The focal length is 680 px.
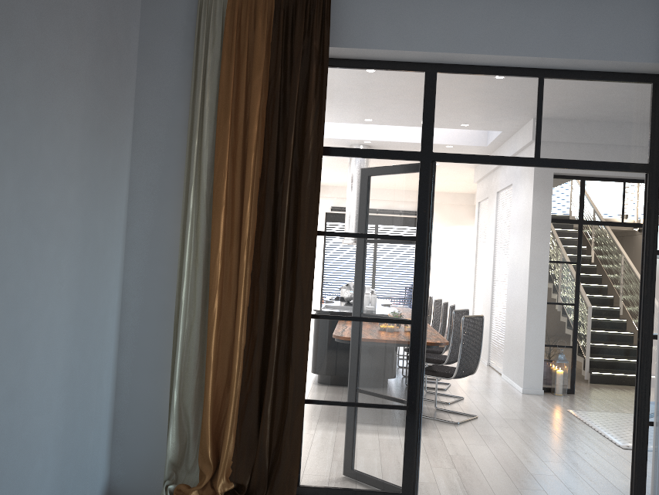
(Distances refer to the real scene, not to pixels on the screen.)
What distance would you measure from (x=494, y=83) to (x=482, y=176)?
7653mm

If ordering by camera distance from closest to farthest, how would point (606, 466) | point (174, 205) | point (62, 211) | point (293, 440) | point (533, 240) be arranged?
point (62, 211), point (293, 440), point (174, 205), point (606, 466), point (533, 240)

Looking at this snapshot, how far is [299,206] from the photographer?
3.88 metres

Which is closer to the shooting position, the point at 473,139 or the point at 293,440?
the point at 293,440

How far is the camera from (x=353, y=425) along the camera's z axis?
4.19m

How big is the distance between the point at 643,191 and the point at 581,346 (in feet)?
8.07

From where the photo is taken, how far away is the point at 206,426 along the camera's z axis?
3836 mm

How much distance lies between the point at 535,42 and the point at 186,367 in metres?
2.77

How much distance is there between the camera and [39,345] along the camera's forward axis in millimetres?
3055

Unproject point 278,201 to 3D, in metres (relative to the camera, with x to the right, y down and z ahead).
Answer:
(-0.30, -0.26, 3.96)

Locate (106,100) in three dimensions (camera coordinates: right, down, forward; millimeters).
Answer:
(-1182, -779, 3660)

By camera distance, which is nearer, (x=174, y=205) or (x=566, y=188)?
(x=174, y=205)

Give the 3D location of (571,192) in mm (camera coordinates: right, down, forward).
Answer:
(3017, -683, 8476)

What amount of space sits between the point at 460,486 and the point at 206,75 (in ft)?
10.1

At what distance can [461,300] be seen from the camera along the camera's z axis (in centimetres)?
1659

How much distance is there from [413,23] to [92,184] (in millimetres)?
2039

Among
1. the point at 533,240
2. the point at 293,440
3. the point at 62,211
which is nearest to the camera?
the point at 62,211

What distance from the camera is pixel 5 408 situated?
9.14ft

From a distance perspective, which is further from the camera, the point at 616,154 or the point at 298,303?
the point at 616,154

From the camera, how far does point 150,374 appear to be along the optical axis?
4.03m

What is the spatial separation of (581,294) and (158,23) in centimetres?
765

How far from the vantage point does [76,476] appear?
3.55 meters

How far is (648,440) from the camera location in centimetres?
410
